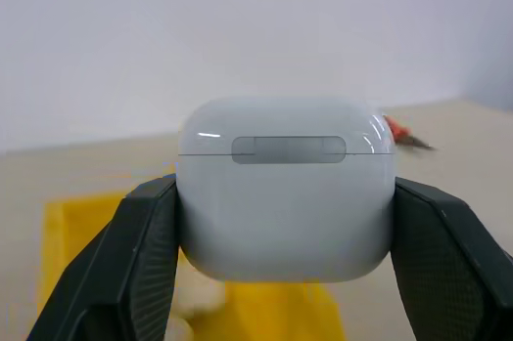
### How wide is the white case where the fingers would close on it?
(a) 8 cm
(b) 11 cm
(c) 5 cm
c

